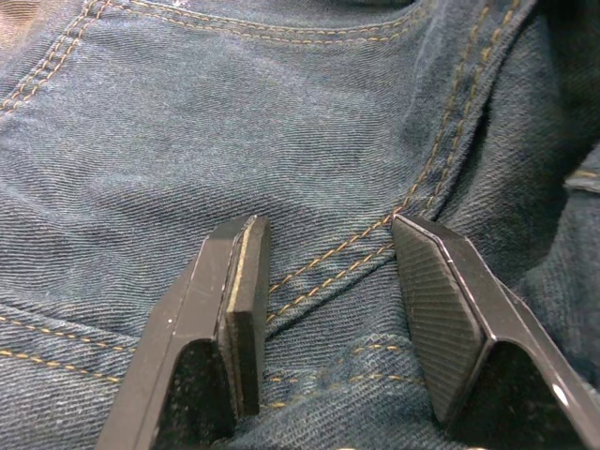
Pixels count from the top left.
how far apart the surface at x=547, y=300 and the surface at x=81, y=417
9.3 cm
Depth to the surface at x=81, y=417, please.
Around 6.9 cm.
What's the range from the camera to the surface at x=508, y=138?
It's 8.5 cm away.
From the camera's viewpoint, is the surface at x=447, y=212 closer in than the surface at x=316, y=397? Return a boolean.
false
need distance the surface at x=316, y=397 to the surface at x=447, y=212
Around 5.8 cm, point to point.
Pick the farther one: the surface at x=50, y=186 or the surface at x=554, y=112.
the surface at x=50, y=186
